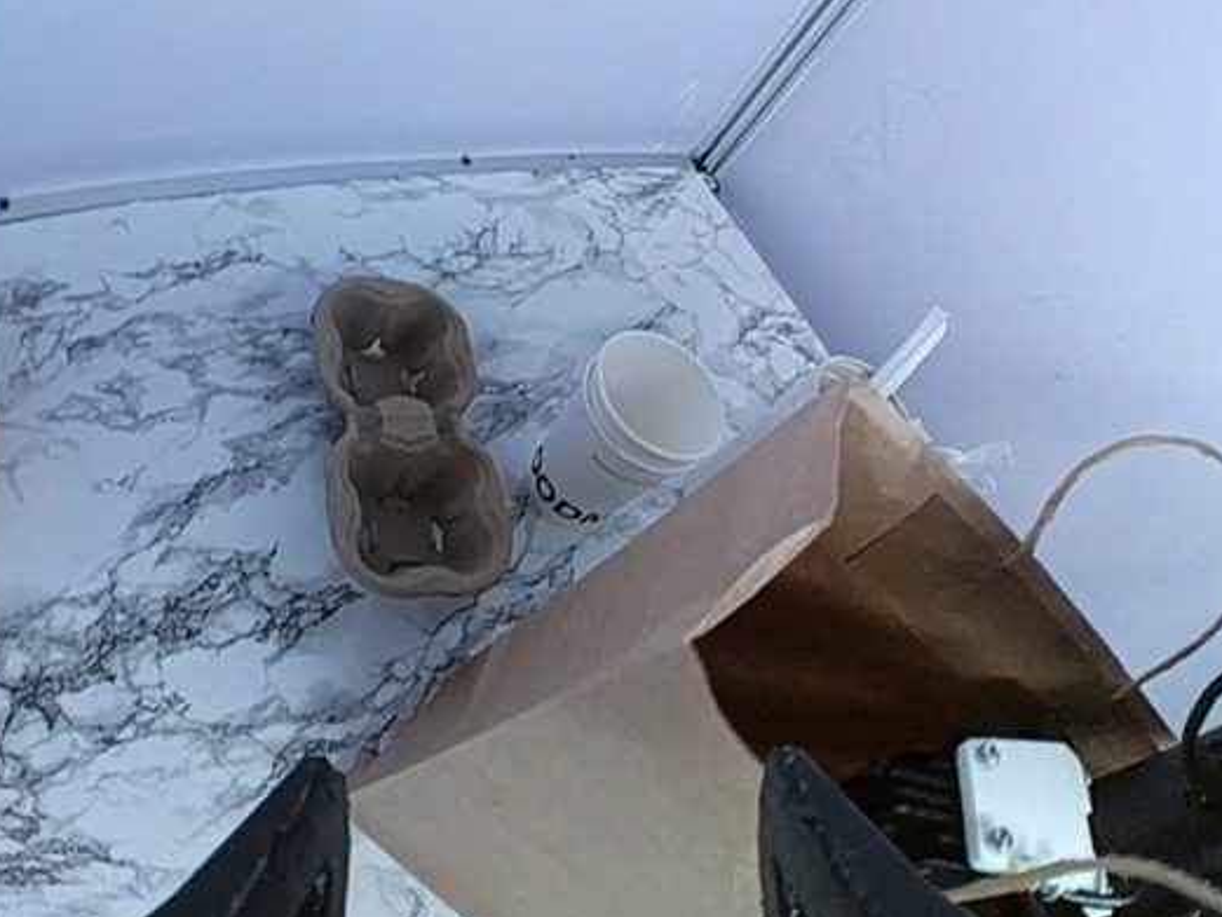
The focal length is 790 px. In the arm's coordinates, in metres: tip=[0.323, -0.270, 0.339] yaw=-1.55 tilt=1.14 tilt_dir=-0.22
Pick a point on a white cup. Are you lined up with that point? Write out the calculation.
White cup: at (641, 423)
Spot straight below the gripper: (254, 851)
Offset right in the picture ≈ 0.165 m
Offset up in the picture ≈ 0.235 m
Picture right, in the arm's axes = (cos(yaw), sin(yaw)) = (cos(-1.55), sin(-1.55)) = (0.021, -1.000)
Picture up, in the arm's axes = (-sin(yaw), cos(yaw)) = (1.000, 0.021)
Move = offset right × picture right + offset up × picture up = 0.165 × (0.021, -1.000) + 0.235 × (1.000, 0.021) = (0.238, -0.160) m
Goal = tip + move = (0.323, -0.270) + (0.238, -0.160) = (0.561, -0.430) m
Length of the move = √(0.238² + (-0.160)²) = 0.287 m
Lined up (within 0.02 m)? 0.287 ≥ 0.02, so no
